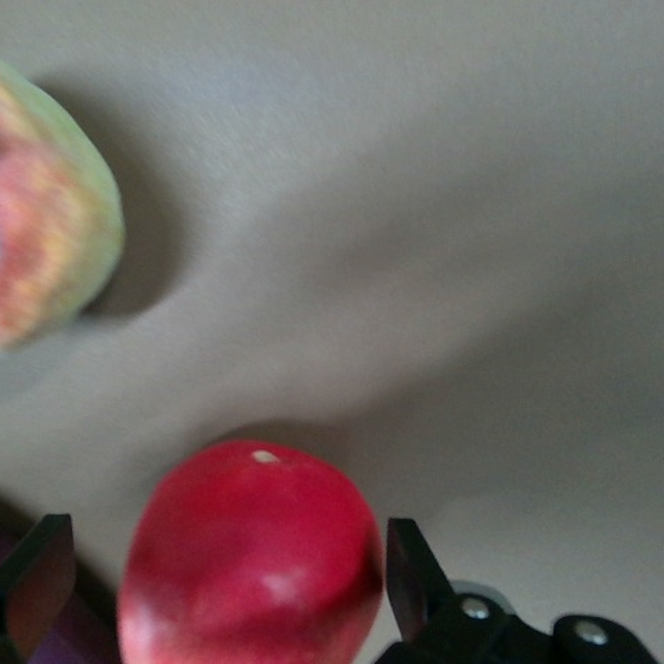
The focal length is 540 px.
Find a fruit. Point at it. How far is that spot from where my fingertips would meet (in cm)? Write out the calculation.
Where the fingertips would meet: at (235, 529), depth ≈ 16.4 cm
Fruit: at (253, 566), depth ≈ 12.4 cm
Ahead = object depth − fingertip depth = 12.4 − 16.4 = -4.0 cm
Right of the fingertips ≈ 0.7 cm
Down from the fingertips ≈ -0.6 cm
Distance = √(ahead² + right² + down²) = √((-4.0)² + 0.7² + (-0.6)²) = 4.1 cm
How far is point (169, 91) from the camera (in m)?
0.16
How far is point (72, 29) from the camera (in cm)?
16.1
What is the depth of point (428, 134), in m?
0.16
